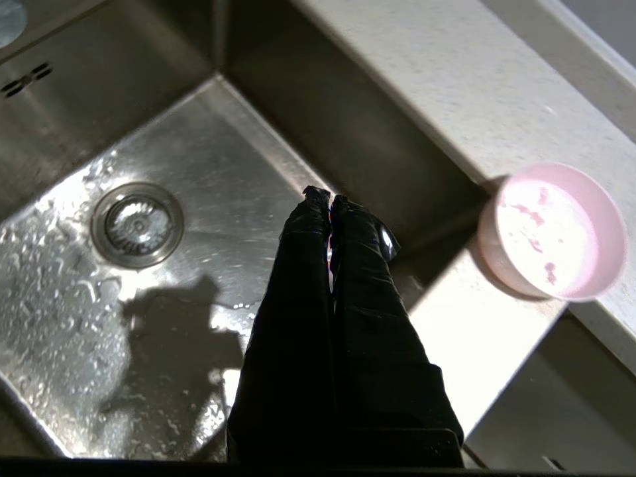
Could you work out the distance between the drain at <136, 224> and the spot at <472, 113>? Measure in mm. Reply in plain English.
distance from the drain at <136, 224> to the spot at <472, 113> is roughly 406 mm

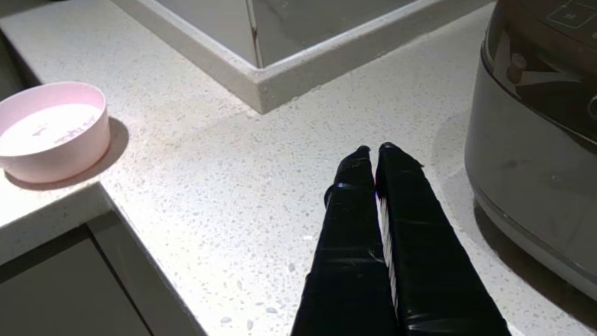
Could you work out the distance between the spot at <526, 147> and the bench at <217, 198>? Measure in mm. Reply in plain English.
distance from the spot at <526, 147> to the bench at <217, 198> is roughly 264 mm

